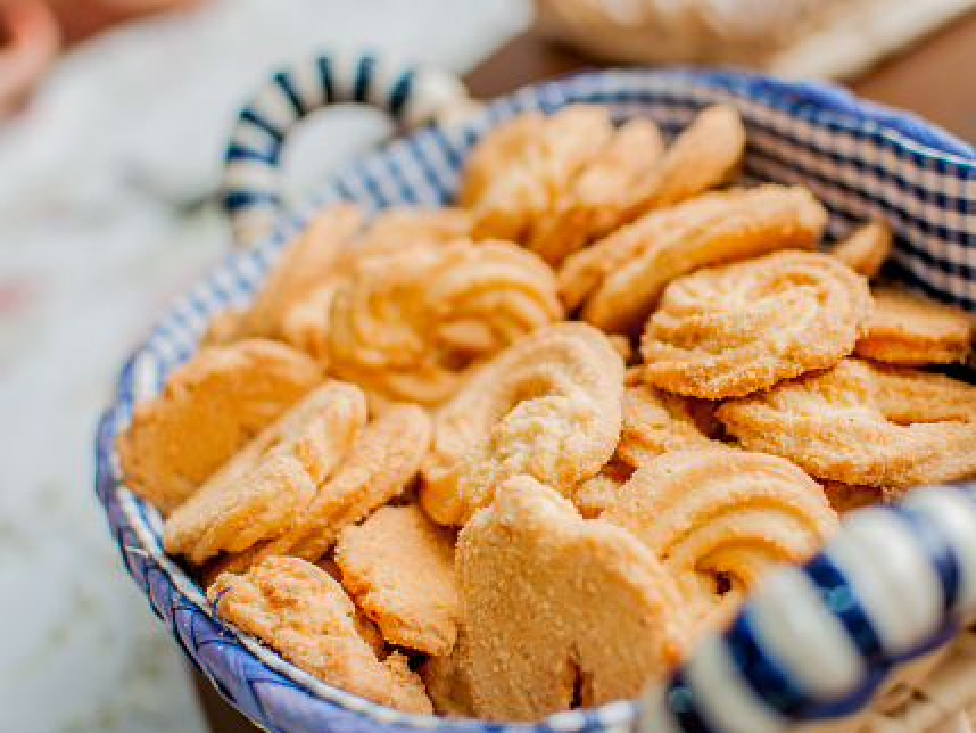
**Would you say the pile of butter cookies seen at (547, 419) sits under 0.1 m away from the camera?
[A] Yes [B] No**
[B] No

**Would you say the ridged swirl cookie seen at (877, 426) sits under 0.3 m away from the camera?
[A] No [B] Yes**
[B] Yes

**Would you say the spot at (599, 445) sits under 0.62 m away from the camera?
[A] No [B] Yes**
[B] Yes

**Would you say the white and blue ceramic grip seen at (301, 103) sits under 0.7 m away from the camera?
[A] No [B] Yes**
[B] Yes

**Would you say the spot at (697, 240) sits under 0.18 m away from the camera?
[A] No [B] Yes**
[A] No

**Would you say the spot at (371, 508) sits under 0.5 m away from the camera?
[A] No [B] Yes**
[B] Yes

